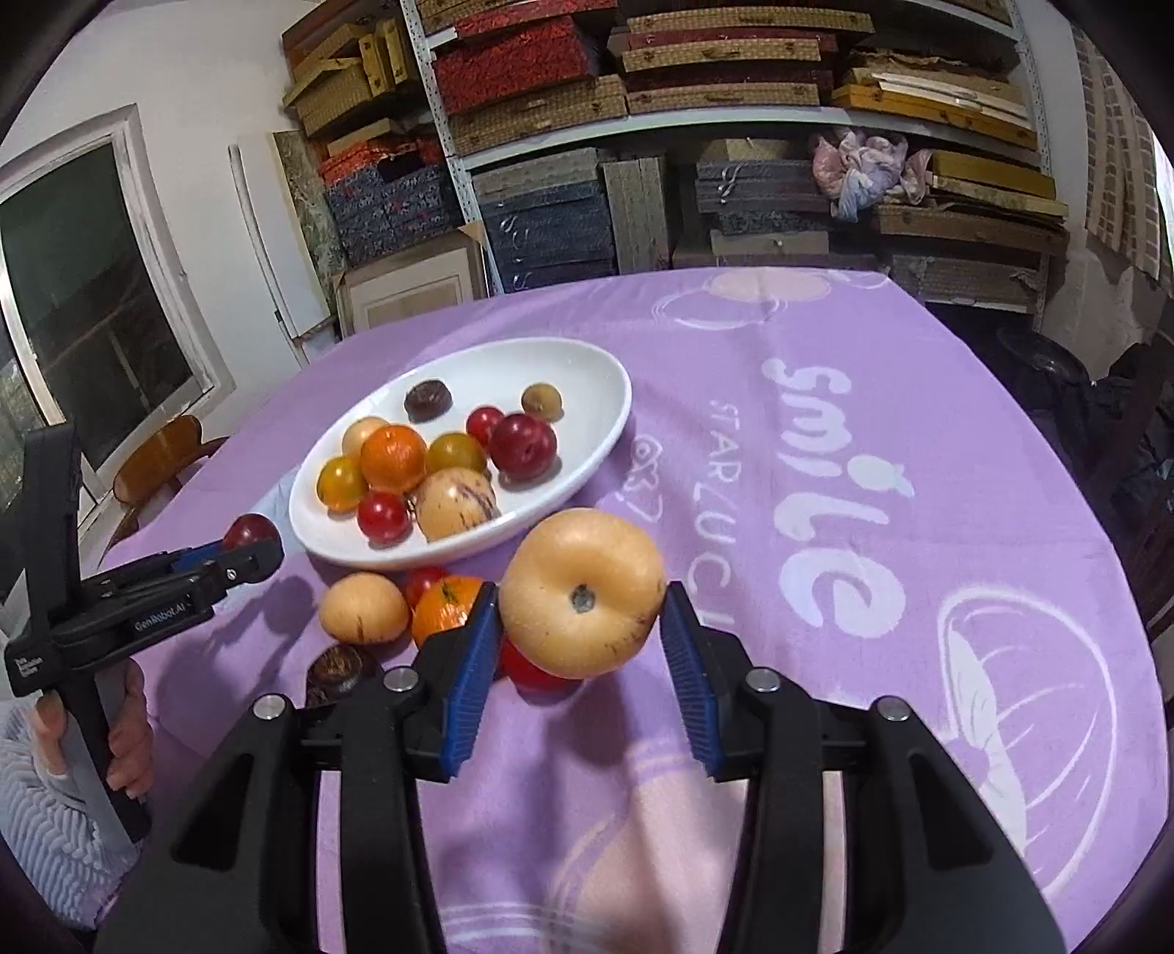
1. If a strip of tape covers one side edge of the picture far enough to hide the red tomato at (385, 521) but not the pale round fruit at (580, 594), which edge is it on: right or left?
left
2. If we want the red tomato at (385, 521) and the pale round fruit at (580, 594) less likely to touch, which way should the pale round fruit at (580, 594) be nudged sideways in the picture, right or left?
right
